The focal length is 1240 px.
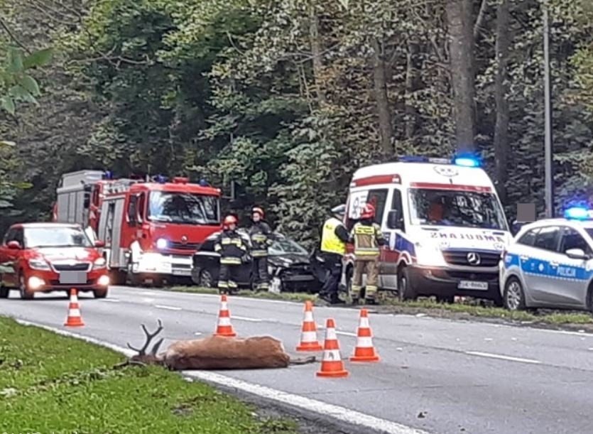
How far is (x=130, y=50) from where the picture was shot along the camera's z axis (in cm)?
4247

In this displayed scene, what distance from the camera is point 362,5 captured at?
92.5ft

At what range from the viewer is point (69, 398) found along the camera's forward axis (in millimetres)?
9562

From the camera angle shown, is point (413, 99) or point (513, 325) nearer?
point (513, 325)

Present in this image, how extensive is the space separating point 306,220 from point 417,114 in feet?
14.7

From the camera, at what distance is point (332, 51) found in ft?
110

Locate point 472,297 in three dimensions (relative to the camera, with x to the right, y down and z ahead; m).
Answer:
(3.32, 1.53, 23.45)

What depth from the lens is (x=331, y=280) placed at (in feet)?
77.0

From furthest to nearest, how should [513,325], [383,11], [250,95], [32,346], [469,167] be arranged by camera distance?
[250,95] > [383,11] > [469,167] > [513,325] > [32,346]

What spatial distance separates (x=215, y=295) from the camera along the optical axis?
92.3 ft

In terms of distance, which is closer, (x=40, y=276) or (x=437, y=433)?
(x=437, y=433)

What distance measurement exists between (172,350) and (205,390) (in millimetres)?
1599

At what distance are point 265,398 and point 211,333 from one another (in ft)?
21.7

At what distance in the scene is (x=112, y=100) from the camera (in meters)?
46.7

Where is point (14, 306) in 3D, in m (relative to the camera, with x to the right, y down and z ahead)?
(-5.24, 1.66, 23.12)

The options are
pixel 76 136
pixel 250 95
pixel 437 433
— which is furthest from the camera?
pixel 76 136

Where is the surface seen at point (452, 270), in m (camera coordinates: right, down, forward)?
(2.85, 0.97, 22.66)

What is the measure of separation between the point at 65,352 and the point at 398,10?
18127 millimetres

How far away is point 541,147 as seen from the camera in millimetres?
33656

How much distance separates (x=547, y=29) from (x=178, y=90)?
19548 mm

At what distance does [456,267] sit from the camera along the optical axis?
22656 mm

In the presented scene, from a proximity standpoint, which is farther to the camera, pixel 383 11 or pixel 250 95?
pixel 250 95

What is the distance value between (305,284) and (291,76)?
1253cm
